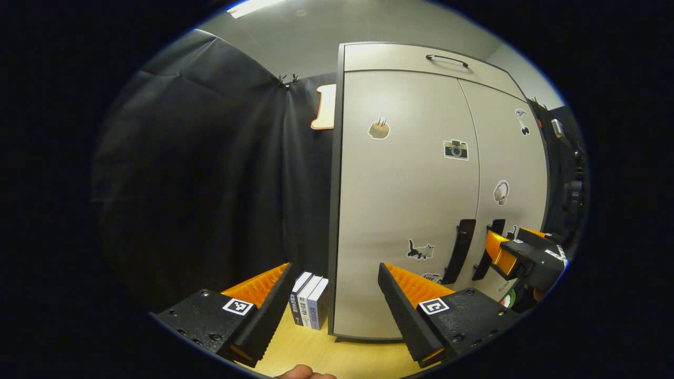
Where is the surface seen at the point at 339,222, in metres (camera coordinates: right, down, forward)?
(0.005, 0.063, 0.296)

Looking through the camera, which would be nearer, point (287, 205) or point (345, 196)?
point (345, 196)

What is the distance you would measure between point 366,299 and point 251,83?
0.946 metres

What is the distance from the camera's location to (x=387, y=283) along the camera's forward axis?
0.111 meters

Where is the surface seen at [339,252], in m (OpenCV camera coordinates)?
(0.004, 0.130, 0.298)

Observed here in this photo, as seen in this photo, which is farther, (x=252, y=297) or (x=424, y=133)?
(x=424, y=133)

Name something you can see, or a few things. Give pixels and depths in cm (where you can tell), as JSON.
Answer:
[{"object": "boxes", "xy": [310, 302], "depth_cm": 42.7}, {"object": "square black-and-white markers", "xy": [236, 306]}]

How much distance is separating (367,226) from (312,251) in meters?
0.642

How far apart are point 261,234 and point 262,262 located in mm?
156

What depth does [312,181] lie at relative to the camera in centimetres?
81.4

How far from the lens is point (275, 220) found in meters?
0.786

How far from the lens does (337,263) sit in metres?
0.303

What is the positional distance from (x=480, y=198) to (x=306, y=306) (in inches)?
23.48

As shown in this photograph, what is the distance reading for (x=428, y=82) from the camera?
9.33 inches

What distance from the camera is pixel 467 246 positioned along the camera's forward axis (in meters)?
0.198

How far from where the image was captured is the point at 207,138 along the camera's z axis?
0.389 m

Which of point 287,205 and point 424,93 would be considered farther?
point 287,205

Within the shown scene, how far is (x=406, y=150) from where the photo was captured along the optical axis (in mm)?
261
